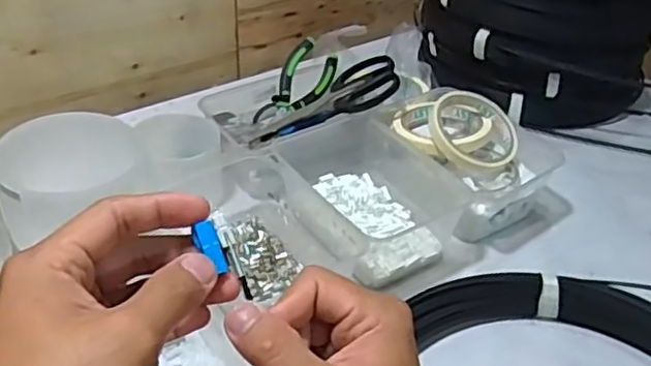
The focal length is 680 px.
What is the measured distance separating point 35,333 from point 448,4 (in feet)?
2.133

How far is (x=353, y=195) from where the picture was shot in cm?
66.7

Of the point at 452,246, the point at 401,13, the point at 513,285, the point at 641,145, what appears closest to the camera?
the point at 513,285

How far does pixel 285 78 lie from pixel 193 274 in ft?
1.537

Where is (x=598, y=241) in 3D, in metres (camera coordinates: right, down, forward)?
(0.263, 0.056, 0.652)

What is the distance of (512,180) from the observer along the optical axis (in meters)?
0.644

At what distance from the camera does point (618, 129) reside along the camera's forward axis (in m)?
0.810

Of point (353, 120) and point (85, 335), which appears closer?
point (85, 335)

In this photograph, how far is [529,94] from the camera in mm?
791

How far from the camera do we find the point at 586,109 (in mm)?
789

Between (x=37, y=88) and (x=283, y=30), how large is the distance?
1.250 feet

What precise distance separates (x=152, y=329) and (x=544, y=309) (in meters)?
0.391

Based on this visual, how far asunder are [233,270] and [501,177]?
0.395 meters

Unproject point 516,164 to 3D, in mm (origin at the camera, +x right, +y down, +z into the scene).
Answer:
(184, -17, 654)

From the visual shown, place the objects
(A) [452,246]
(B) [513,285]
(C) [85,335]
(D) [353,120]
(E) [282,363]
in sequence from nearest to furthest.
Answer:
1. (C) [85,335]
2. (E) [282,363]
3. (B) [513,285]
4. (A) [452,246]
5. (D) [353,120]

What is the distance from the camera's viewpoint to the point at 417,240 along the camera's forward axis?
2.019ft

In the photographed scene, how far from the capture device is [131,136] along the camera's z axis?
2.023ft

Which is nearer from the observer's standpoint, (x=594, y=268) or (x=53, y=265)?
(x=53, y=265)

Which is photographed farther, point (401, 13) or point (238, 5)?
point (401, 13)

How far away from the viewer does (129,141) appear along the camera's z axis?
0.611 meters

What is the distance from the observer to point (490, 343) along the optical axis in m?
0.538

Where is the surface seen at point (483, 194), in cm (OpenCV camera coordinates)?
(14.0, 1.1, 60.1)

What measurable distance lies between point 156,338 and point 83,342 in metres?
0.027
